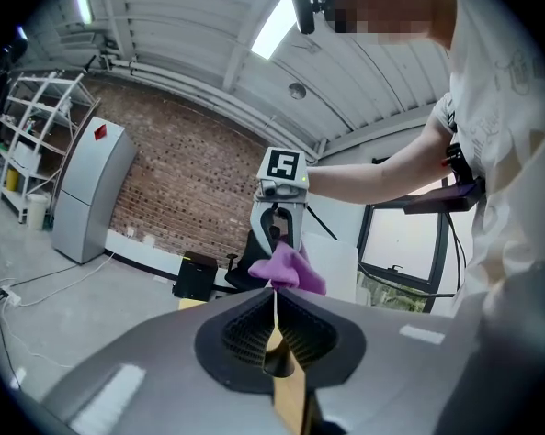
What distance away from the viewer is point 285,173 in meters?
0.226

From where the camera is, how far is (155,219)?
148.4 centimetres

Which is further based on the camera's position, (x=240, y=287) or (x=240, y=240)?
(x=240, y=240)

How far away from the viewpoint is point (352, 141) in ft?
5.504

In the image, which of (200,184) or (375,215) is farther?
(200,184)

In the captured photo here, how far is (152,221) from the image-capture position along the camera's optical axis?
1462mm

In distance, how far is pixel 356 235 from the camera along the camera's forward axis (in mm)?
1510

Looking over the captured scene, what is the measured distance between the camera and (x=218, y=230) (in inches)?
73.39

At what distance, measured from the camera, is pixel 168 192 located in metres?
1.547

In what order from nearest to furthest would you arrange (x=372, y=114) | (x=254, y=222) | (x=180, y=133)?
(x=254, y=222) < (x=372, y=114) < (x=180, y=133)

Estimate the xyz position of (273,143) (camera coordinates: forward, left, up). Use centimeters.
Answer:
(216.4, -1.5, 123.5)

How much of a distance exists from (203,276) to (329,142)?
8.816ft

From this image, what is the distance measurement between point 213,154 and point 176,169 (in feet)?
1.765

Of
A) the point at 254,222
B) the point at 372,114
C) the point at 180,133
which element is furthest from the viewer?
the point at 180,133

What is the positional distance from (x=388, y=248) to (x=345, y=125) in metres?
1.733

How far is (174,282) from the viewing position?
1.511 m

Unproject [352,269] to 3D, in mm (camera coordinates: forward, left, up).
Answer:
(261, -169, -110)

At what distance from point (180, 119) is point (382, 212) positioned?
2921 millimetres

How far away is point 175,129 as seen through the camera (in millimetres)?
1506

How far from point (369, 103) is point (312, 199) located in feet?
5.120

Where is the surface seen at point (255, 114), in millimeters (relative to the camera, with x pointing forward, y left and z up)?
(1609, 233, 1386)

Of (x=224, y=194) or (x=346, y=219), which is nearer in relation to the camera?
(x=346, y=219)

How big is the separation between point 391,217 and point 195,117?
2.864 m
